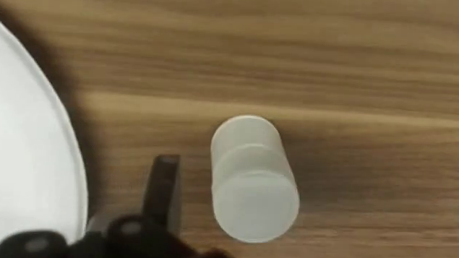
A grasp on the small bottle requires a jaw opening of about 31 mm.
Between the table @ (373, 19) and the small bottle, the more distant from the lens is the table.
